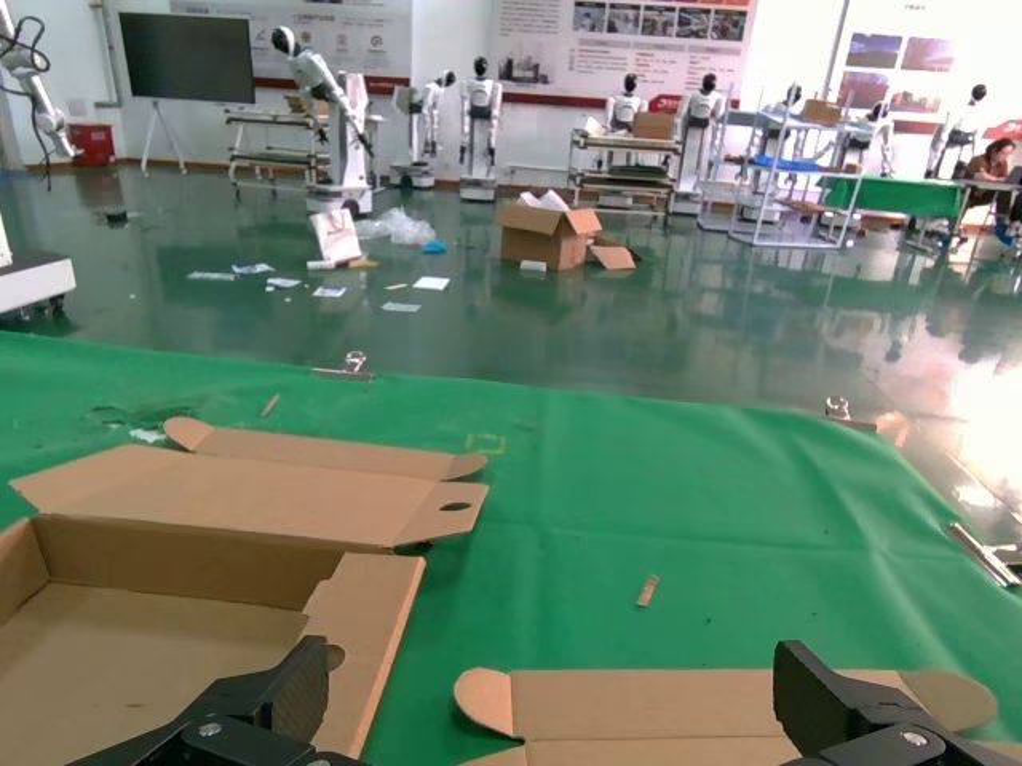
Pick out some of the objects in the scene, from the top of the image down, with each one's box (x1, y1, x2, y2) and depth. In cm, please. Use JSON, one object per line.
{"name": "black display screen", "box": [120, 13, 256, 104], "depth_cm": 543.9}
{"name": "white humanoid robot", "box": [271, 27, 372, 215], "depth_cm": 494.4}
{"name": "white humanoid robot", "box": [460, 57, 503, 201], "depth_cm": 548.3}
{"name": "white humanoid robot", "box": [390, 70, 457, 188], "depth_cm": 560.8}
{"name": "white humanoid robot", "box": [672, 73, 725, 214], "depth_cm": 539.1}
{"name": "white humanoid robot", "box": [605, 73, 648, 132], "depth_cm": 547.6}
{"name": "white humanoid robot", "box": [925, 85, 987, 179], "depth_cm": 509.7}
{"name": "brown cardboard box", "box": [802, 99, 842, 126], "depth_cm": 488.3}
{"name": "white humanoid robot", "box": [813, 101, 894, 177], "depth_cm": 497.6}
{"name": "brown cardboard box", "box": [632, 112, 675, 140], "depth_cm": 544.0}
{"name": "red box", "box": [69, 123, 115, 168], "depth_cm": 556.7}
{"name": "brown cardboard box", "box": [498, 203, 602, 270], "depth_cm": 394.9}
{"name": "clear plastic bag", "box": [356, 207, 436, 246], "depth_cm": 462.2}
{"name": "metal binder clip", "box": [313, 351, 375, 381], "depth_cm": 79.7}
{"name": "open cardboard box", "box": [0, 418, 485, 766], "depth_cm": 40.4}
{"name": "brown cardboard box", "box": [0, 514, 425, 766], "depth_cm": 37.5}
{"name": "brown cardboard box", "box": [455, 669, 996, 766], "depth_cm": 34.2}

